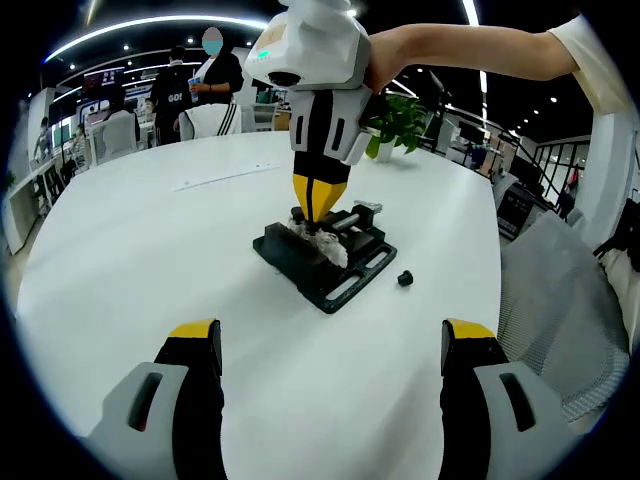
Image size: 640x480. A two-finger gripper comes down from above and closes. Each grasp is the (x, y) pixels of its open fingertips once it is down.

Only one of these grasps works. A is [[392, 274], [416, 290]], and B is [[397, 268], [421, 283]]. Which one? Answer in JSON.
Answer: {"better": "A", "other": "slips"}

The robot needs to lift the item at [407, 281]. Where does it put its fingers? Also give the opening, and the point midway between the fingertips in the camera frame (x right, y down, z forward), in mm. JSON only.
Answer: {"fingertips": [[391, 287], [415, 277]], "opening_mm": 44, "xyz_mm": [93, 61, 240]}

